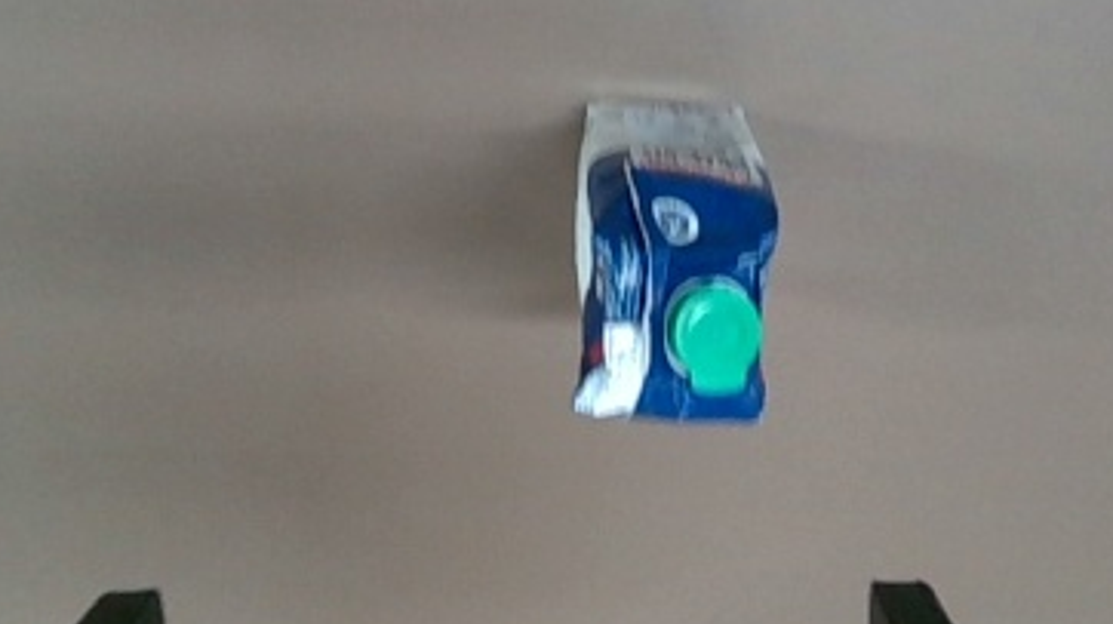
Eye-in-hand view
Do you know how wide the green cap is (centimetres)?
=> Roughly 3 cm
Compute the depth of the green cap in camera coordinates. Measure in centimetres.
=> Roughly 40 cm
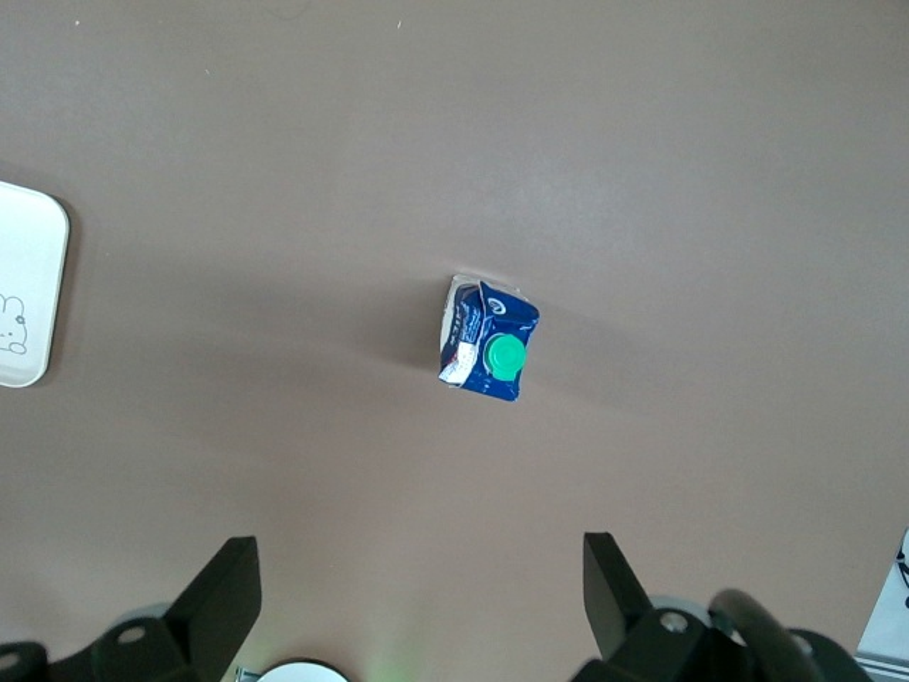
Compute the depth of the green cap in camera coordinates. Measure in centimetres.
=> Roughly 43 cm
